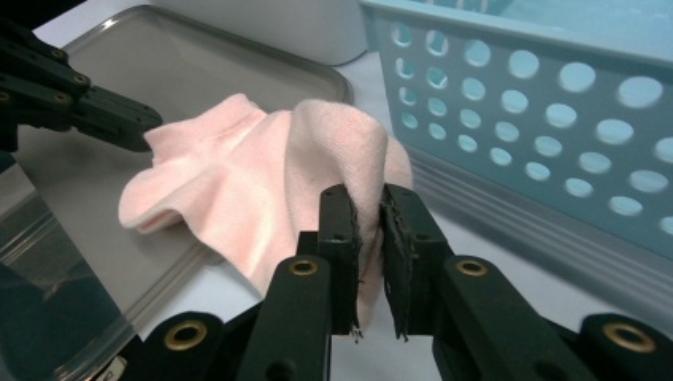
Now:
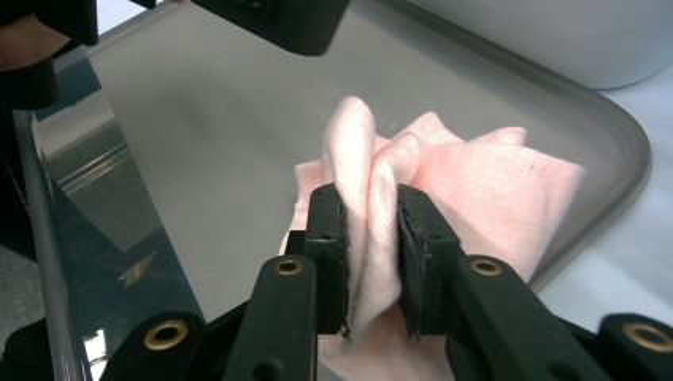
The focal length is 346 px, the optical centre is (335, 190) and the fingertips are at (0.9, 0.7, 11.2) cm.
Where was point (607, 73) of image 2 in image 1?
[332, 54]
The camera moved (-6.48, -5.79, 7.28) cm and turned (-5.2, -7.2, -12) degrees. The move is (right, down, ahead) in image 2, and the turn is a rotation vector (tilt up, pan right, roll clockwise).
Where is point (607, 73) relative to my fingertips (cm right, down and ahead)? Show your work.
Same point in image 1: (332, 54)
Lens distortion: small
With the camera's turn undone = (332, 54) rotated by (5.2, 7.2, 12) degrees = (410, 22)
Shift in x = 410 - 607 = -197 px
Pixels from centre = 410 - 335 = 75 px
Depth = (focal length · move right - pixels from centre · move ahead) / shift = (346 · (-6.48) - 75 · 7.28) / (-197) = (-2242.08 - 546) / (-197) = -2788.08 / (-197) = 14.2 cm
Right of the camera = (x - centre x) · depth / focal length = (607 - 335) · 14.2 / 346 = 11.2 cm
Down from the camera = (y - centre y) · depth / focal length = (73 - 190) · 14.2 / 346 = -4.8 cm
From the fingertips = (right, down, depth) - fingertips = (11.2, -4.8, 14.2) - (0.9, 0.7, 11.2) = (10.3, -5.5, 3.0) cm
Would closing now pinch that exact spot? no
